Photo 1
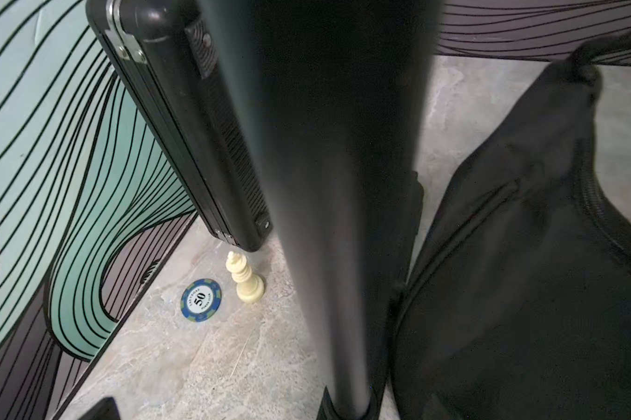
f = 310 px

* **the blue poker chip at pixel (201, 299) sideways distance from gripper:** left 3 inches
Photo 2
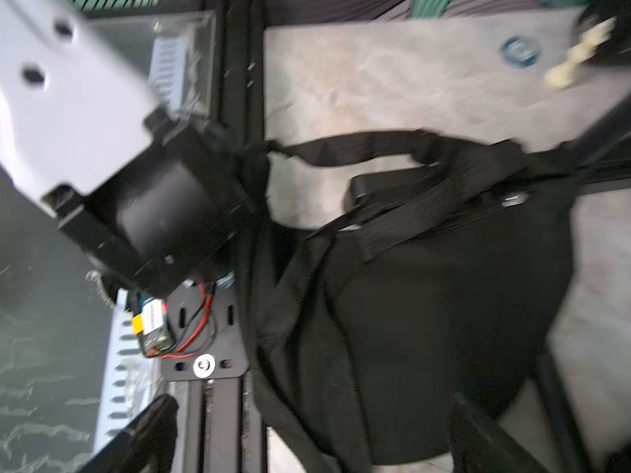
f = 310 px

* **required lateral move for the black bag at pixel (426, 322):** right
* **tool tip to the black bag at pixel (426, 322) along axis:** 5 inches
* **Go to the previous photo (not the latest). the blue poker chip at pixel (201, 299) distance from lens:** 12 inches
